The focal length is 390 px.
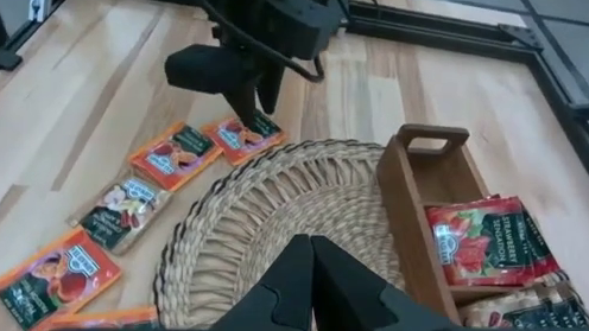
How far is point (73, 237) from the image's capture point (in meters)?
0.314

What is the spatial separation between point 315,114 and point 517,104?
0.300 m

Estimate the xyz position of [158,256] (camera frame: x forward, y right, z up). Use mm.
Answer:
(319, -116, -78)

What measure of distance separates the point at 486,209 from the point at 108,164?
0.347 meters

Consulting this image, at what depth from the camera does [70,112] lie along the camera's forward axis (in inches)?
16.13

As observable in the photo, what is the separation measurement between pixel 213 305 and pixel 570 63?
2.908 metres

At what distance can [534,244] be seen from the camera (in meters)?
0.295

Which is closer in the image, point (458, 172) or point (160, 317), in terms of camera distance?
point (160, 317)

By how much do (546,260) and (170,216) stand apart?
30.7cm

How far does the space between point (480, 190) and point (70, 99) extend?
0.439 m

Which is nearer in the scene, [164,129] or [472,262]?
[472,262]

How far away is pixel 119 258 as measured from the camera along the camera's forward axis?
12.29 inches

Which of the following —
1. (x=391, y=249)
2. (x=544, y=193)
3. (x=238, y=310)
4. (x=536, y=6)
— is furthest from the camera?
(x=536, y=6)

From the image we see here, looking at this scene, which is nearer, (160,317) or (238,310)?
(238,310)

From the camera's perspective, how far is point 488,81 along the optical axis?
58.7cm

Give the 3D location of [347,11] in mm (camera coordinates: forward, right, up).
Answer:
(599, 79, 234)

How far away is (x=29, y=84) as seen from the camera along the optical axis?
1.402ft

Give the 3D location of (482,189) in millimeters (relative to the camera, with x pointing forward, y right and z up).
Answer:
(359, 171, -22)

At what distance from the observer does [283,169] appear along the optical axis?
0.403 meters

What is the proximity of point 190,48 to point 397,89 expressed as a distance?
309 mm

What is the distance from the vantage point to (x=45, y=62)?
456mm

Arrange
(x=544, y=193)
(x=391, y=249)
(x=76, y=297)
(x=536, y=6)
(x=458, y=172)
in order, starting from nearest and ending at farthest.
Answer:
(x=76, y=297) → (x=391, y=249) → (x=458, y=172) → (x=544, y=193) → (x=536, y=6)

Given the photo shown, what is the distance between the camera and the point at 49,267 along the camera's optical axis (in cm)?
29.4
